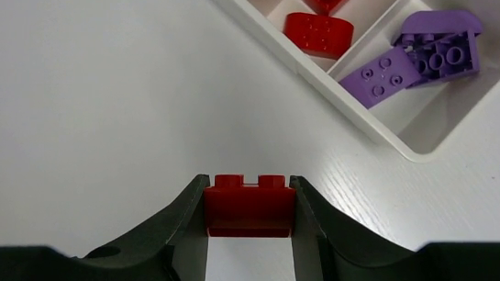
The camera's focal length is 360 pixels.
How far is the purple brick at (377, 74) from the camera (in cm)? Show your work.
True size ≈ 3.0 cm
Endpoints: (370, 62), (390, 96)
Apparent size = √((390 − 370)² + (96 − 62)²) = 39 px
Depth = focal length × true size ÷ apparent size = 360 × 3.0 ÷ 39 = 27.7 cm
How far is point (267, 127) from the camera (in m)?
0.334
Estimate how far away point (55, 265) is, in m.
0.037
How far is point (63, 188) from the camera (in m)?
0.354
